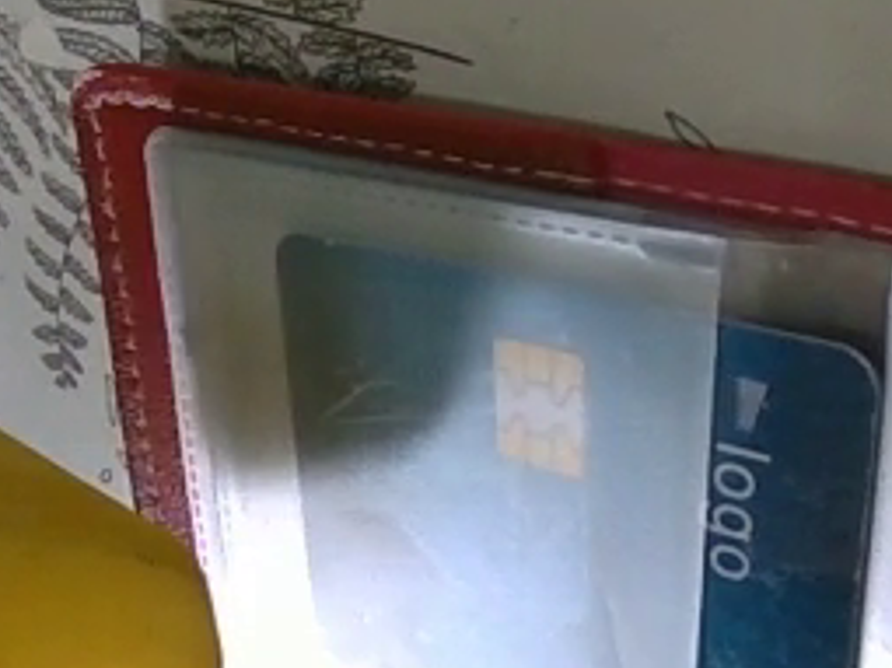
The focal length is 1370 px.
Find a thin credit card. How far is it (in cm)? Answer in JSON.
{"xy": [795, 396], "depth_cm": 9.6}
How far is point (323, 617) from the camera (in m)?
0.137
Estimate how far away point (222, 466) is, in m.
0.139
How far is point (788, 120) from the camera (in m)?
0.097
